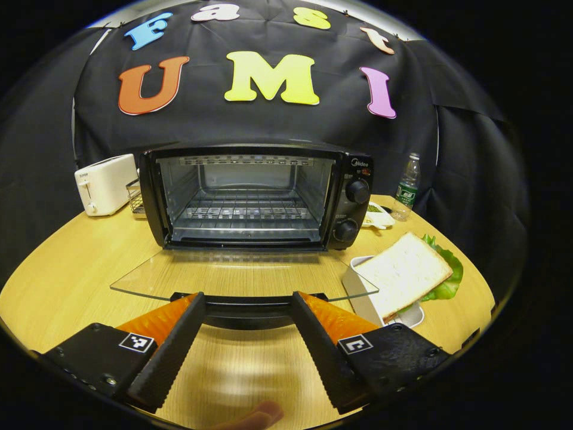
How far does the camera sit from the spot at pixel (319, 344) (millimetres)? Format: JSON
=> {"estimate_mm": 81}
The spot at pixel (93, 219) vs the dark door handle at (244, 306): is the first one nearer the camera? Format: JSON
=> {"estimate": false}
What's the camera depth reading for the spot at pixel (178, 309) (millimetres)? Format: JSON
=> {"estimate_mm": 99}
